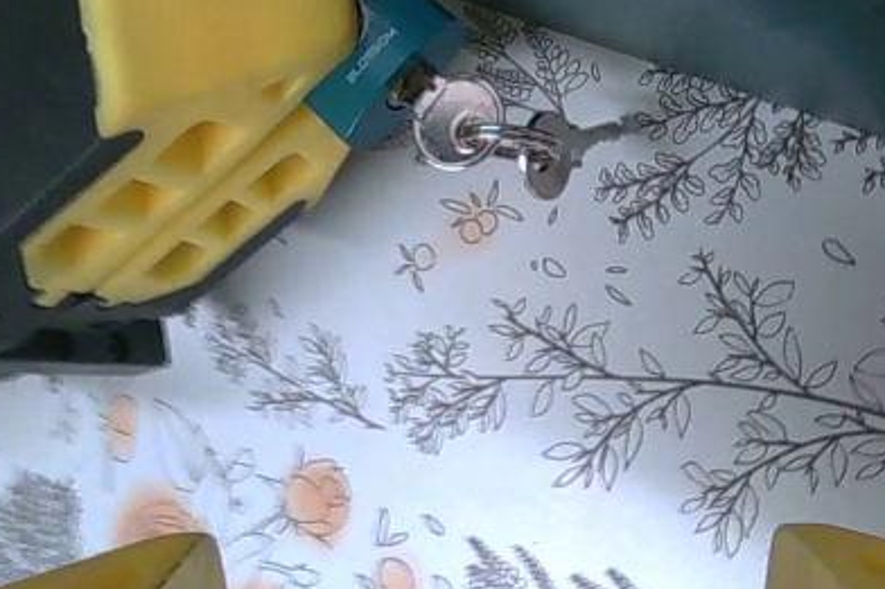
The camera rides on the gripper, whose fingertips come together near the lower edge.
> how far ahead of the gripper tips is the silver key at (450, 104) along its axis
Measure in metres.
0.057
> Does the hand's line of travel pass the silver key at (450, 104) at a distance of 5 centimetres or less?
yes
